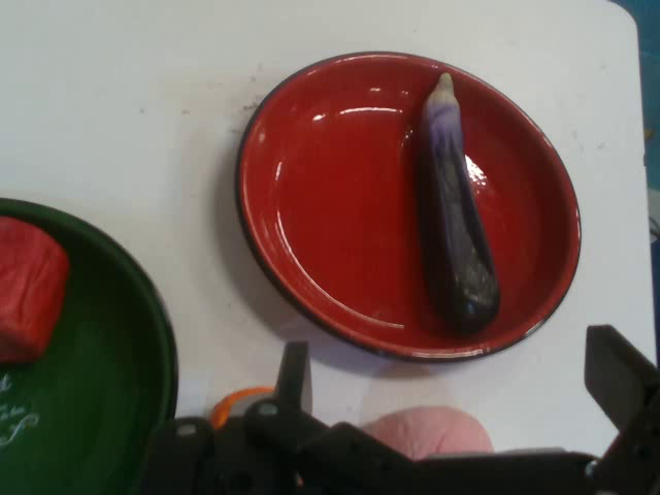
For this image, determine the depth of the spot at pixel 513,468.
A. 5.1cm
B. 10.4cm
B.
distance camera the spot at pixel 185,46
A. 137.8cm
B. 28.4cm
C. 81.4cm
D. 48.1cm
D.
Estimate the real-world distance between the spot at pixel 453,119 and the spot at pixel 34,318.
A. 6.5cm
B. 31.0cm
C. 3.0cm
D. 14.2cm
B.
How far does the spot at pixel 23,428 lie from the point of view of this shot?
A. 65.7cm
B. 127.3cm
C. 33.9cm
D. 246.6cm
C.
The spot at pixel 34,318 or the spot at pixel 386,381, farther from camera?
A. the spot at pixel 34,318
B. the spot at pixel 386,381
B.
